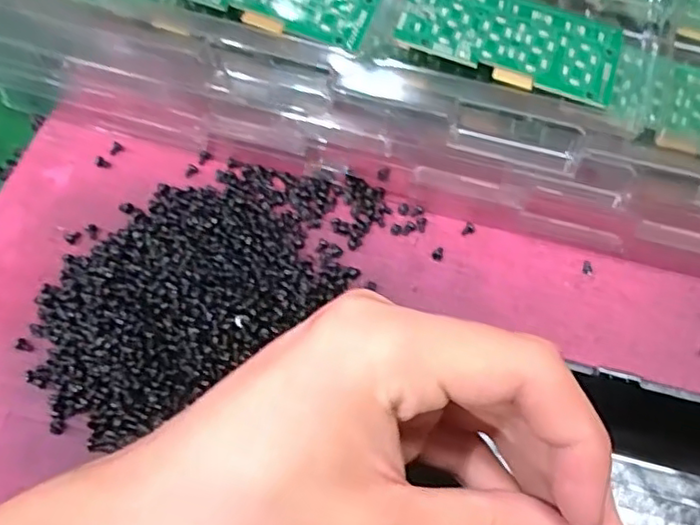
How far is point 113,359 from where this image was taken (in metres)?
0.261

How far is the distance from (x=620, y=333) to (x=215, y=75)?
199 millimetres

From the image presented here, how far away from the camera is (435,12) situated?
0.885 feet

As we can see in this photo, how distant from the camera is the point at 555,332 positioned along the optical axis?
26.1cm

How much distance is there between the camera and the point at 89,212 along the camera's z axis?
30.2 centimetres

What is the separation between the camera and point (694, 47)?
0.277 m

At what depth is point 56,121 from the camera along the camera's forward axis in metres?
0.324

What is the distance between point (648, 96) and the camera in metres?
0.265

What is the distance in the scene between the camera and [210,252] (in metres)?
0.279

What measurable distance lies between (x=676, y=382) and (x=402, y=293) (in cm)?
12.1

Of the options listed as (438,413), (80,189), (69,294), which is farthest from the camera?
(80,189)

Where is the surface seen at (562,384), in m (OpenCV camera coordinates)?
(0.050, 0.028, 0.140)

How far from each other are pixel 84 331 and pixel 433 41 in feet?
0.598

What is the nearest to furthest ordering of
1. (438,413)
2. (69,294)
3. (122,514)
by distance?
1. (122,514)
2. (438,413)
3. (69,294)

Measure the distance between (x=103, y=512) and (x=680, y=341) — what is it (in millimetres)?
223

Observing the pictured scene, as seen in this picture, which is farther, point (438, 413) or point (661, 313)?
point (661, 313)

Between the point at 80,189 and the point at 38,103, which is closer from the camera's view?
the point at 80,189

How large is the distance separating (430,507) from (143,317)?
0.516 feet

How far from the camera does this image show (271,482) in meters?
0.139

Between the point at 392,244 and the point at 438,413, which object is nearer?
the point at 438,413

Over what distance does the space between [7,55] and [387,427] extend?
25.8 cm

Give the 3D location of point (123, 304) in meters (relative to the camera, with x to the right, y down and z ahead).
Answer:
(-0.088, 0.017, 0.267)

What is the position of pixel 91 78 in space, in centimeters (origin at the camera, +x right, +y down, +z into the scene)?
(-11.3, -8.2, 30.7)
